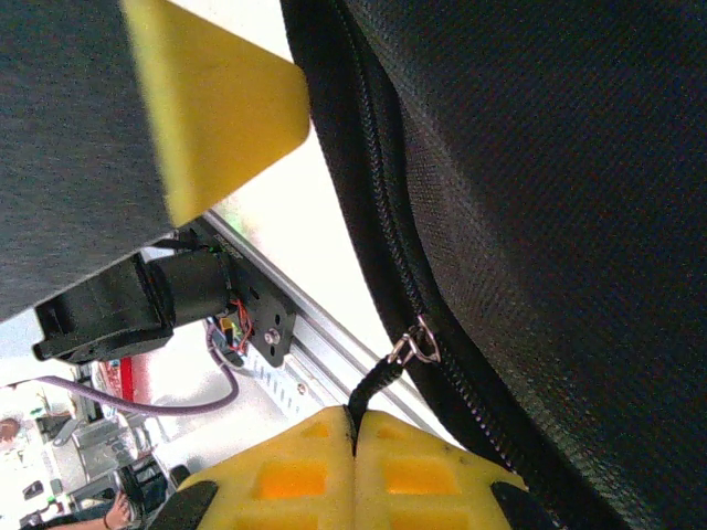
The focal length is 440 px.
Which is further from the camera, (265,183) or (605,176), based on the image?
(265,183)

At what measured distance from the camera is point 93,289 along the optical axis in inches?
11.93

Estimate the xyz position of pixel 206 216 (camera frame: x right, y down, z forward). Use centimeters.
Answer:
(-14.2, -5.1, 41.7)

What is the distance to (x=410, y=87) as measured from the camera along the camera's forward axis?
0.074m

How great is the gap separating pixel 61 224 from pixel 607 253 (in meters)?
0.083

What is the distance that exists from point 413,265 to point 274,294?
0.260m

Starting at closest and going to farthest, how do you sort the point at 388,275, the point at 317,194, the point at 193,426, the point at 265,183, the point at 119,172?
the point at 119,172 → the point at 388,275 → the point at 317,194 → the point at 265,183 → the point at 193,426

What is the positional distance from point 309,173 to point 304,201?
0.021 m

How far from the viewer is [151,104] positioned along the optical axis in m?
0.063

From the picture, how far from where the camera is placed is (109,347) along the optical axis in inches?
12.10

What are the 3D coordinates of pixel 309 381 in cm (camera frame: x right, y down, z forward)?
(-3.6, 9.1, 35.4)

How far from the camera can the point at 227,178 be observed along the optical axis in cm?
7.4

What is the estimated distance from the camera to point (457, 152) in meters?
0.073

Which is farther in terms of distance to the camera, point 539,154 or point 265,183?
point 265,183

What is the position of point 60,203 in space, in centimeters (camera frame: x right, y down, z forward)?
(-4.4, -1.0, 6.4)

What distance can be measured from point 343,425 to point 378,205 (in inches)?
1.96

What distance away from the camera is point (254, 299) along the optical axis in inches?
14.57

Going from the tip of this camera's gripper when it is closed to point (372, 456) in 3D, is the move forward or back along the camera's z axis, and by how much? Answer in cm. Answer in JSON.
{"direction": "back", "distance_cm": 2.3}

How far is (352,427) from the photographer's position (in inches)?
3.20

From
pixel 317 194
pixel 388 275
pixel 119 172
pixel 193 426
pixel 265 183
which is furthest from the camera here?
pixel 193 426

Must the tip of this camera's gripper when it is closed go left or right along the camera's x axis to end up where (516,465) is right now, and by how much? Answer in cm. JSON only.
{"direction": "right", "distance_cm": 3.1}

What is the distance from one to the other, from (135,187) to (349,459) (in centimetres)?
5.5

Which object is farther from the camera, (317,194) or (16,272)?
(317,194)

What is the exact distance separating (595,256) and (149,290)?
0.330m

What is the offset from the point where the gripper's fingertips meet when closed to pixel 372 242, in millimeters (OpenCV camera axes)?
(4, -42, 14)

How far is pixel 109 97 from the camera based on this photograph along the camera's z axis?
6.1 cm

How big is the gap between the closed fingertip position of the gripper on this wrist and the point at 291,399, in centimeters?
30.6
